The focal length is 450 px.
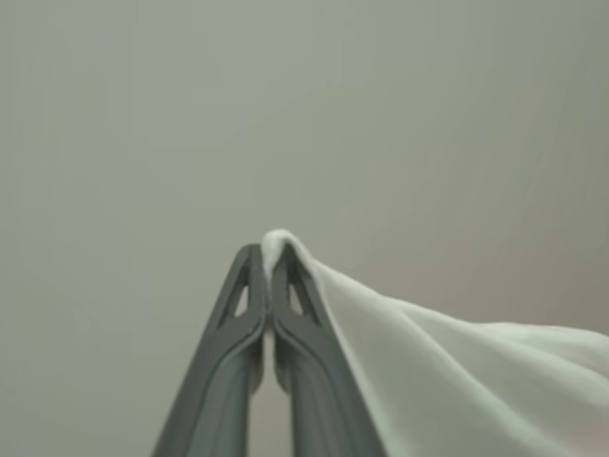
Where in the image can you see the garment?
[547,426]

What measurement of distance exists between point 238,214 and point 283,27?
0.118 m

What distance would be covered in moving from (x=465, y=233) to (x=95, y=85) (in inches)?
9.90

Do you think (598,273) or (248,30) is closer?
(248,30)

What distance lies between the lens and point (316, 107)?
283mm

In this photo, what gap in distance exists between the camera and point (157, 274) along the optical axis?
0.905 ft

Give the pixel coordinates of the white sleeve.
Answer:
(471, 390)

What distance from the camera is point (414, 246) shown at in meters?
0.304

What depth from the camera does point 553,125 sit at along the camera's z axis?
0.312m

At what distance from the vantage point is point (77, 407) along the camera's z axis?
0.905ft

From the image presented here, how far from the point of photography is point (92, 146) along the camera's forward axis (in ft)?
0.856

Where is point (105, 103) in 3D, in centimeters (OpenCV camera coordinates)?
(-11.9, -7.6, 26.0)

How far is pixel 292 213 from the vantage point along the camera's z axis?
28.7 cm

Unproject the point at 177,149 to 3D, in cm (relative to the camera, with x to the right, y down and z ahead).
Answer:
(-7.7, -4.9, 27.0)

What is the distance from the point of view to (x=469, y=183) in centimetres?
30.6

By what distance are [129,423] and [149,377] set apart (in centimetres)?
3.5

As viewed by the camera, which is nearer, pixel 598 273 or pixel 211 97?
pixel 211 97

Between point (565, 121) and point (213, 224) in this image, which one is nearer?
point (213, 224)
